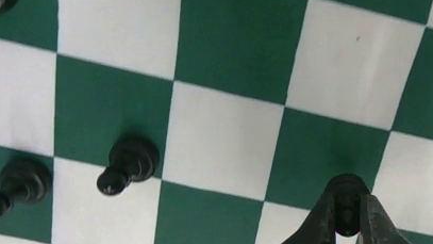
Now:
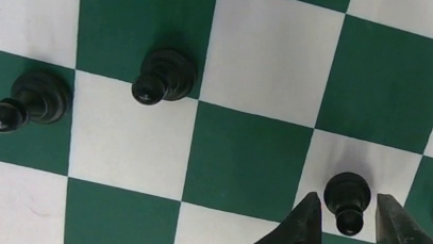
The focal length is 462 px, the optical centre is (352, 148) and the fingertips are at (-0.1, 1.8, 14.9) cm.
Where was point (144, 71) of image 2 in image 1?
[111, 161]
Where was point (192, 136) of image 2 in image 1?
[157, 210]
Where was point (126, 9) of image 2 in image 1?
[94, 107]
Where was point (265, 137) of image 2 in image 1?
[221, 209]
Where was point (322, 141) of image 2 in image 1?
[272, 211]
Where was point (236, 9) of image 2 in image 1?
[189, 105]
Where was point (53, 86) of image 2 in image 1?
[35, 173]
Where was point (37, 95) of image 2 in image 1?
[20, 183]
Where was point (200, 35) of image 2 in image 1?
[159, 127]
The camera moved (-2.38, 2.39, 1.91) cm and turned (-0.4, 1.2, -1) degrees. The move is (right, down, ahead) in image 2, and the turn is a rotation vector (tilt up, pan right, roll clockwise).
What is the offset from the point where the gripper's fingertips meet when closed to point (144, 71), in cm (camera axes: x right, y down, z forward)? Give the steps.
Match in image 1: (111, 161)
Lens distortion: small
With the camera's turn undone = (111, 161) rotated by (0.4, -1.2, 1) degrees = (98, 154)
Shift in y = 154 − 71 = 83 px
Pixels from centre = 154 − 148 = 6 px
Depth = (focal length × move down − pixels from centre × move ahead) / shift = (462 × 2.39 − 6 × 1.91) / 83 = (1104.18 − 11.46) / 83 = 1092.72 / 83 = 13.2 cm
Right of the camera = (x − centre x) × depth / focal length = (144 − 352) × 13.2 / 462 = -5.9 cm
Down from the camera = (y − centre y) × depth / focal length = (71 − 148) × 13.2 / 462 = -2.2 cm
From the fingertips = (right, down, depth) − fingertips = (-5.9, -2.2, 13.2) − (-0.1, 1.8, 14.9) = (-5.8, -4.0, -1.7) cm
Is that point where the fingertips would close? no
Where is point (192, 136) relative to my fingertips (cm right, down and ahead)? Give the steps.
Match in image 1: (157, 210)
Lens distortion: small
With the camera's turn undone = (157, 210) rotated by (0.4, -1.2, 1) degrees = (145, 204)
Shift in y = 204 − 136 = 68 px
Pixels from centre = 204 − 148 = 56 px
Depth = (focal length × move down − pixels from centre × move ahead) / shift = (462 × 2.39 − 56 × 1.91) / 68 = (1104.18 − 106.96) / 68 = 997.22 / 68 = 14.7 cm
Right of the camera = (x − centre x) × depth / focal length = (192 − 352) × 14.7 / 462 = -5.1 cm
Down from the camera = (y − centre y) × depth / focal length = (136 − 148) × 14.7 / 462 = -0.4 cm
From the fingertips = (right, down, depth) − fingertips = (-5.1, -0.4, 14.7) − (-0.1, 1.8, 14.9) = (-5.0, -2.2, -0.2) cm
Is that point where the fingertips would close? maybe
